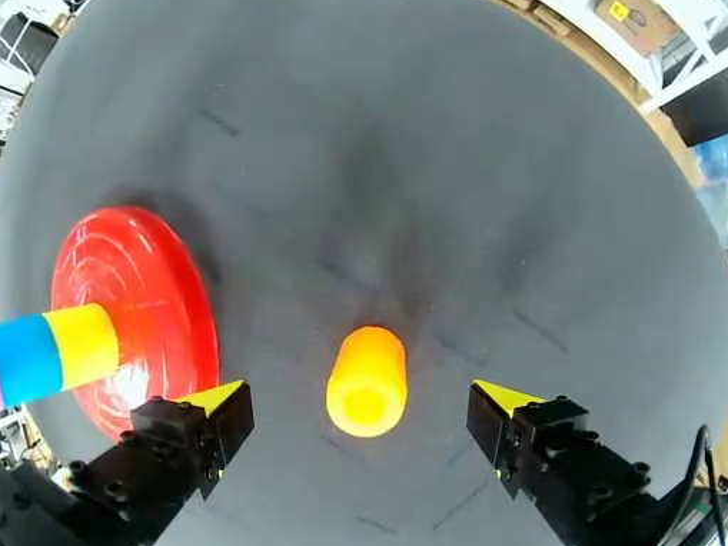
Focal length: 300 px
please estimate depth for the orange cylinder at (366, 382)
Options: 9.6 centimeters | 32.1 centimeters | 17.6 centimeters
9.6 centimeters

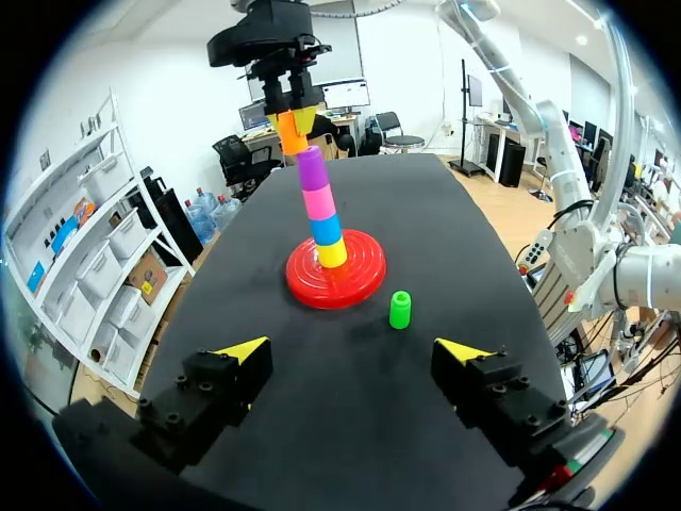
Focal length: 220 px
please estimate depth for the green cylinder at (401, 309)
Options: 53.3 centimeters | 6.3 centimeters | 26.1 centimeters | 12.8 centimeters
26.1 centimeters

